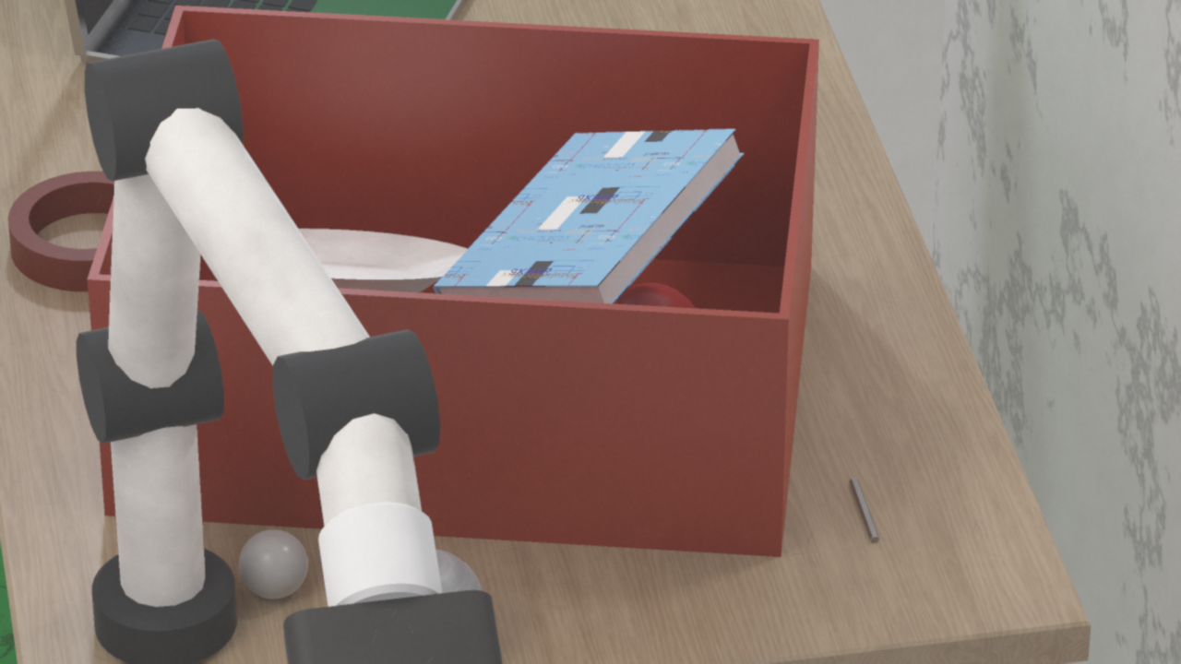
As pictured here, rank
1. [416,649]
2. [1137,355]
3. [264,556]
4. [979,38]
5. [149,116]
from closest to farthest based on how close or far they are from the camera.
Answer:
[416,649] < [149,116] < [264,556] < [1137,355] < [979,38]

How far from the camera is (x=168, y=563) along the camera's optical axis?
104.27 inches

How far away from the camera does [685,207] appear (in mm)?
2782

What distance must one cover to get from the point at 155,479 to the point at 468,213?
446 mm

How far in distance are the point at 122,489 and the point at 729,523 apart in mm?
363

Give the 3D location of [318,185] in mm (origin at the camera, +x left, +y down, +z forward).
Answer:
(172, -93, 2997)

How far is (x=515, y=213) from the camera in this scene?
282.1 cm

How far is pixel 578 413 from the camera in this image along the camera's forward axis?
271.4 centimetres

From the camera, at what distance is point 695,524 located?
2.752 meters

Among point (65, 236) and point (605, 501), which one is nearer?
point (605, 501)

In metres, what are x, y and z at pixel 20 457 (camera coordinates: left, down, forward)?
(0.342, 0.076, 2.837)

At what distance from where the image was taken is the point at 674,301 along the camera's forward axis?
286.2 centimetres

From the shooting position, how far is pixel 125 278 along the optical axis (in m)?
2.506

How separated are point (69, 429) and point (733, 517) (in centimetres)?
41.7

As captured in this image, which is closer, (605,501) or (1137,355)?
(605,501)

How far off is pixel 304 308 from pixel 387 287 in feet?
1.569

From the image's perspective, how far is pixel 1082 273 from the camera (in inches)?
134.93
